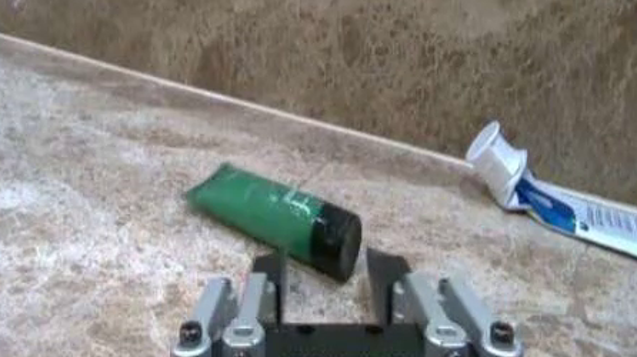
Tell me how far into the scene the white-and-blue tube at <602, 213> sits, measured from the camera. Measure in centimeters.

30.3 cm

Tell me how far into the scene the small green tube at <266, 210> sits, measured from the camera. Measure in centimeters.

24.1 cm

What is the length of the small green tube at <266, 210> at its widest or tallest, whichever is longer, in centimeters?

9.3 cm

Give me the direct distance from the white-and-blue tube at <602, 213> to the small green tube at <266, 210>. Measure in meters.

0.224 m

